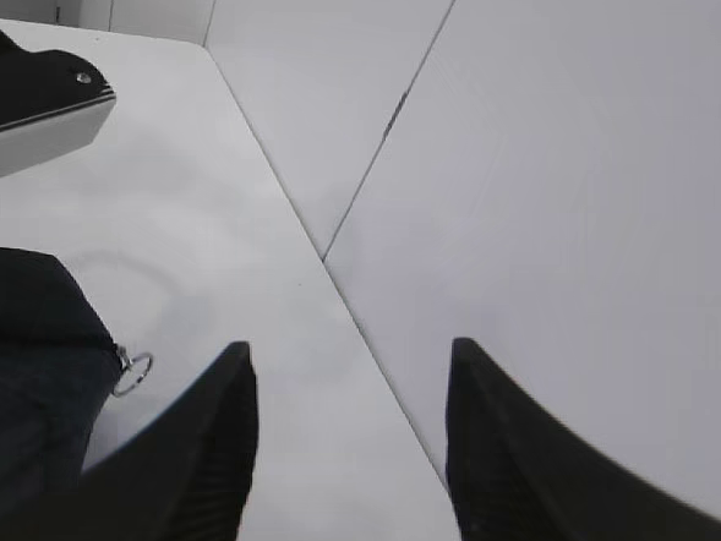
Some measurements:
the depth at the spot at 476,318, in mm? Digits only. 462
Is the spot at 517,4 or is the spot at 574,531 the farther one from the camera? spot at 517,4
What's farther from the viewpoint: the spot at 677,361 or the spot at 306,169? spot at 306,169
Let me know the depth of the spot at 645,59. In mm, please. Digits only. 341
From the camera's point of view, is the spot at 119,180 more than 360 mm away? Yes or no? Yes.
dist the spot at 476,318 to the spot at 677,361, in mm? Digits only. 149
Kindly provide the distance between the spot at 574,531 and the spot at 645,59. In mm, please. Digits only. 344
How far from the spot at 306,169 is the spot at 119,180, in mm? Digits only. 189
